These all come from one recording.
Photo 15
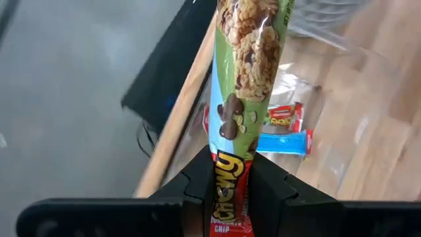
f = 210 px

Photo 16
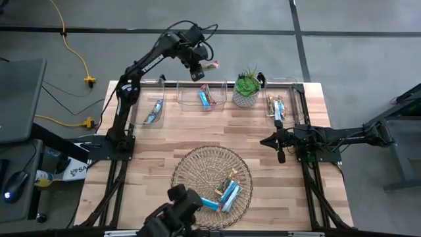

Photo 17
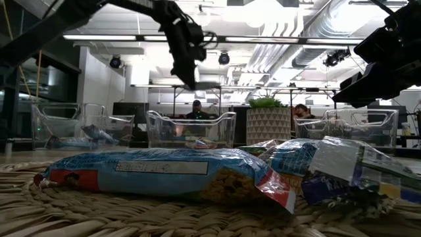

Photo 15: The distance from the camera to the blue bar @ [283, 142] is 26.9 cm.
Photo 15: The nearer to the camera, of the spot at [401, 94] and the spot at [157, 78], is the spot at [401, 94].
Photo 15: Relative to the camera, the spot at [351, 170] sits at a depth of 29.4 cm.
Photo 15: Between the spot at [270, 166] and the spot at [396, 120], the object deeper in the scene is the spot at [396, 120].
